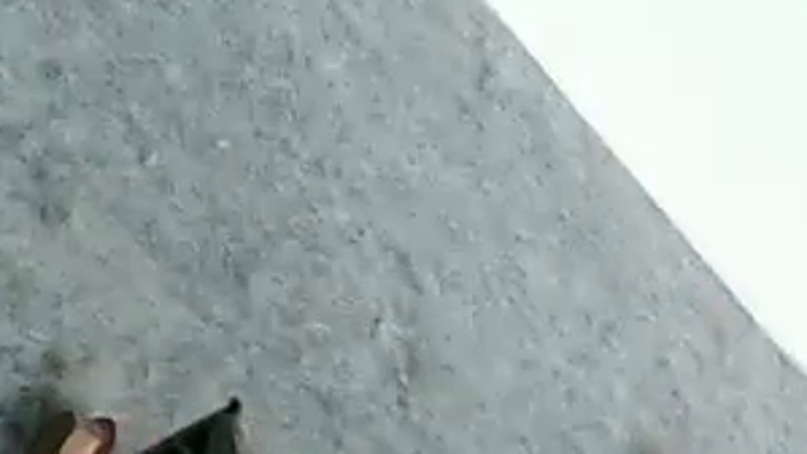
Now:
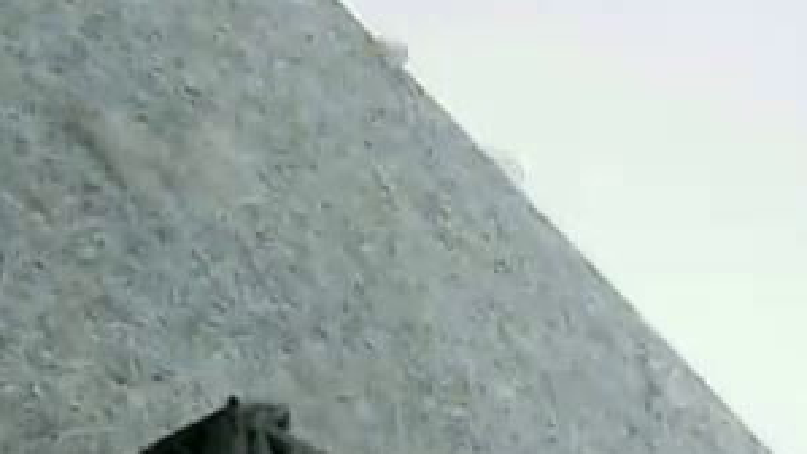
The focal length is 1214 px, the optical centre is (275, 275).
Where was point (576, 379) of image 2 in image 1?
[408, 57]
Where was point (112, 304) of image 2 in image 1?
out of view
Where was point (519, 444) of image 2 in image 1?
[343, 118]
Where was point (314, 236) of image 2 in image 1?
out of view
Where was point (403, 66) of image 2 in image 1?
out of view
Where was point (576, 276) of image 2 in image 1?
out of view
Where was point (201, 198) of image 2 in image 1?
out of view
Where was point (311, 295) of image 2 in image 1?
out of view
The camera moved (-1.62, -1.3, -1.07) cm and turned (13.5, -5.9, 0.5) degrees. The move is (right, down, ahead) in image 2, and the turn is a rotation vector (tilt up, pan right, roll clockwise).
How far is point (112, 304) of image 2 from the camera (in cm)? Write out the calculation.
In image 1: out of view, so can't triangulate
Estimated depth ≈ 28.3 cm
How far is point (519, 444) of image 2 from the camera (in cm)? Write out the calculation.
In image 1: (343, 118)
Lens distortion: small
Without the rotation = (343, 118) rotated by (-13.5, 5.9, -0.5) degrees = (470, 404)
Parallax in x = 470 - 519 = -49 px
Pixels from centre = 470 - 275 = 195 px
Depth = (focal length * move right - pixels from centre * move ahead) / parallax = (1214 * (-1.62) - 195 * (-1.07)) / (-49) = (-1966.68 - (-208.65)) / (-49) = -1758.03 / (-49) = 35.9 cm
